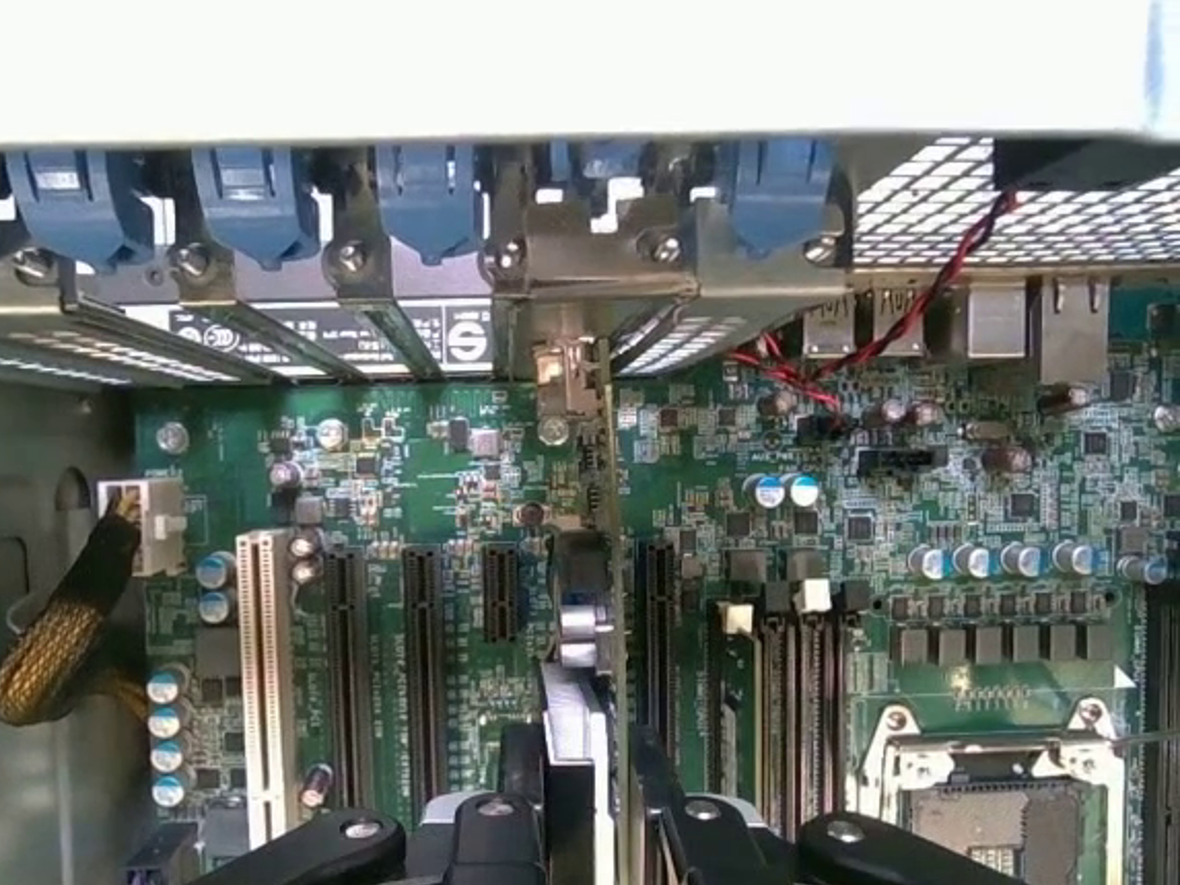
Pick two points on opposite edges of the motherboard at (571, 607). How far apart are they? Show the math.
Actual size ~ 27.4 cm
Endpoints: (147, 607), (1148, 607)
Apparent size = 1148 - 147 = 1001 px
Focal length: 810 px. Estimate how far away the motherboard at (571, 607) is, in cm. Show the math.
Distance = focal length * actual size / apparent size = 810 * 27.4 / 1001 = 22.2 cm
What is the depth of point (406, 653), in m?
0.215
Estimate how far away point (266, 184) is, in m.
0.089
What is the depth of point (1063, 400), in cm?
21.5
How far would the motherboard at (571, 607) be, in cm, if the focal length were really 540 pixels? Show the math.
Distance = focal length * actual size / apparent size = 540 * 27.4 / 1001 = 14.8 cm
